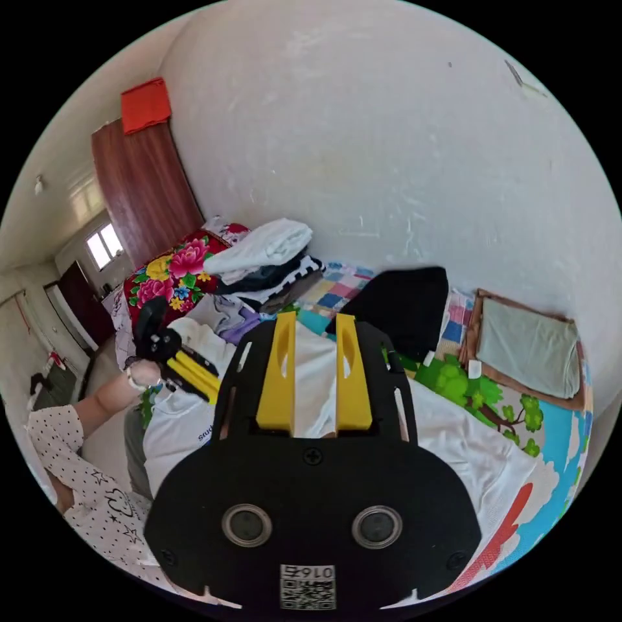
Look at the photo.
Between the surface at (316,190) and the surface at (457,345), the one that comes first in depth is the surface at (457,345).
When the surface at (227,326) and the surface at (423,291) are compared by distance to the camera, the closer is the surface at (423,291).
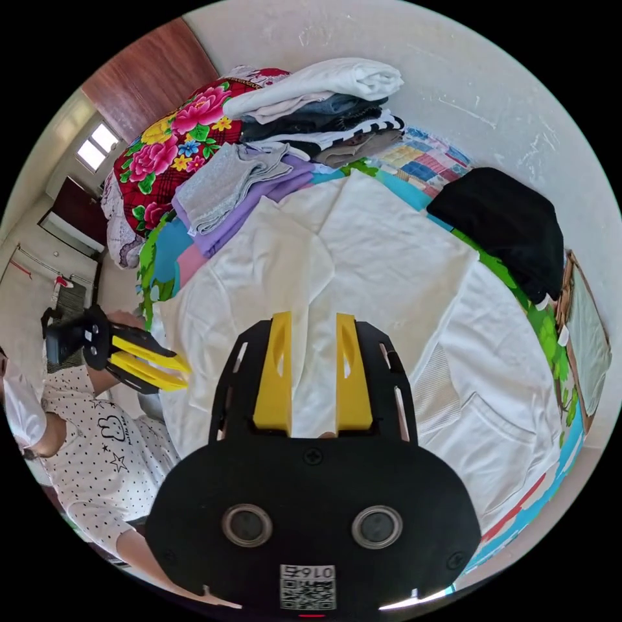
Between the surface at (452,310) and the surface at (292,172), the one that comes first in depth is the surface at (452,310).
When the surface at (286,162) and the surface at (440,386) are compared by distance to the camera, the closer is the surface at (440,386).
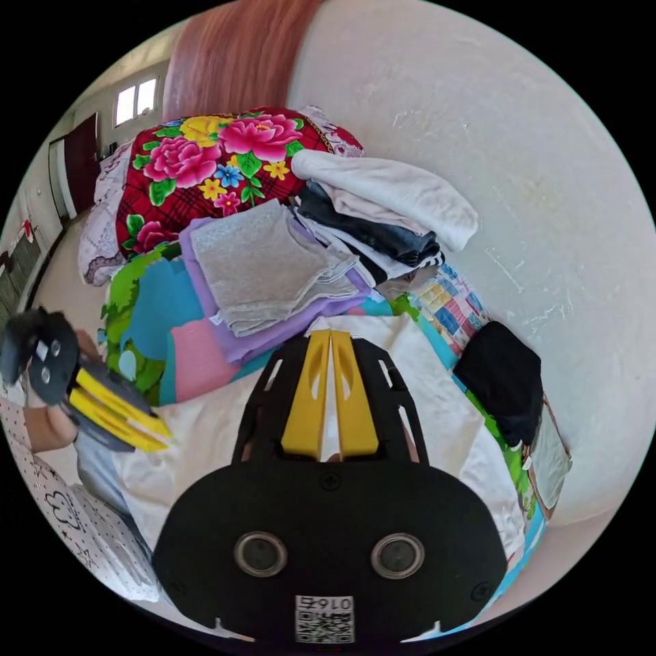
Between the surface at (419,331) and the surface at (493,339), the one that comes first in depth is the surface at (419,331).
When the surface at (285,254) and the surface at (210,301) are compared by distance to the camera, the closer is the surface at (210,301).
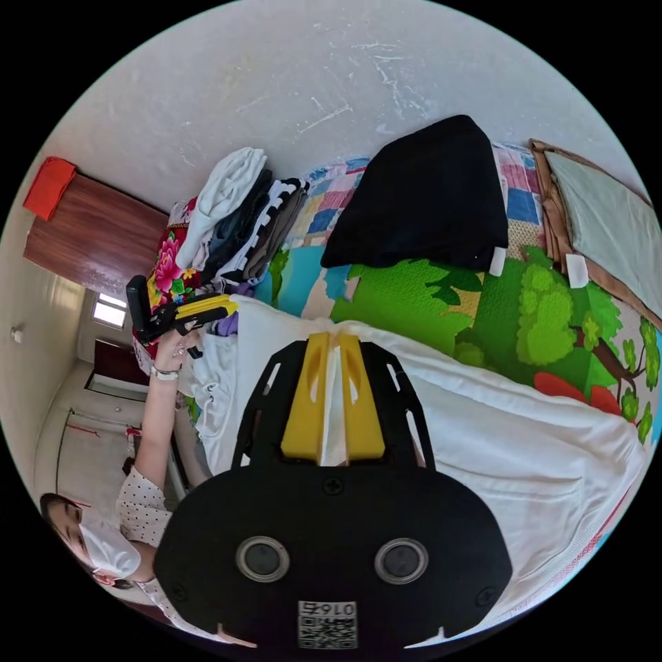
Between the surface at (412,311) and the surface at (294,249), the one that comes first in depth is the surface at (412,311).
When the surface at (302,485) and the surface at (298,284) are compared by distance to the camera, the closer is the surface at (302,485).
